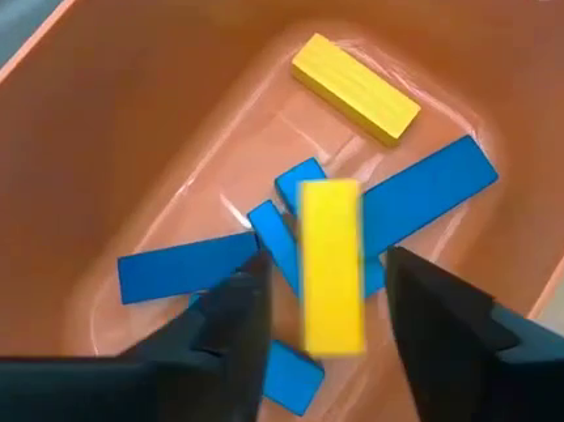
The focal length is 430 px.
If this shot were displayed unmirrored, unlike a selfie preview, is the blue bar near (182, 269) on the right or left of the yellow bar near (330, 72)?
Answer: Left.
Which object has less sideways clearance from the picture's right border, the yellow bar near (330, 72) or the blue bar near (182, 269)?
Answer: The yellow bar.
